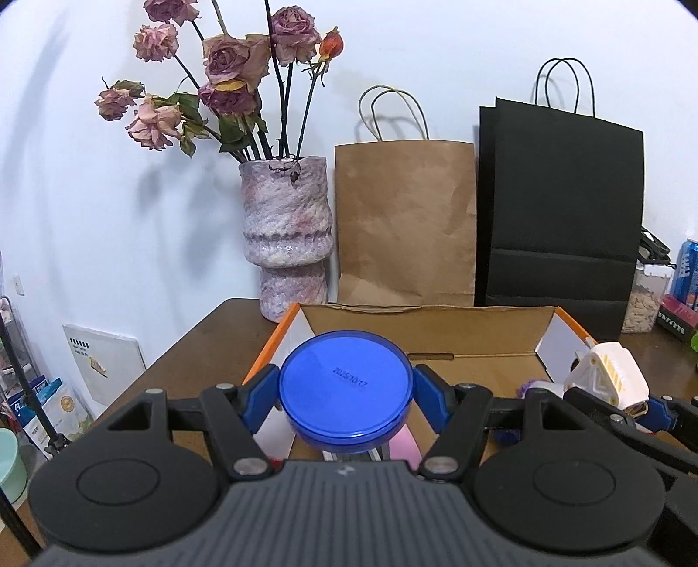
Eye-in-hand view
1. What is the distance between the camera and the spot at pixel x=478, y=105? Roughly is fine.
41 cm or so.
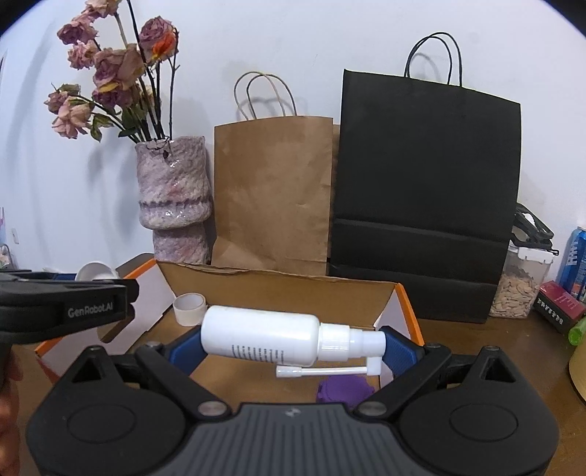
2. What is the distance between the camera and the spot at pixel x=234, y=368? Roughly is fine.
27 cm or so.
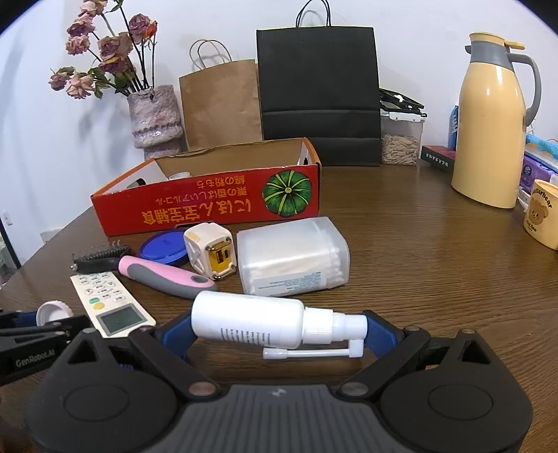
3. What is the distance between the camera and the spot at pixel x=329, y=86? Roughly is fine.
45 cm or so.
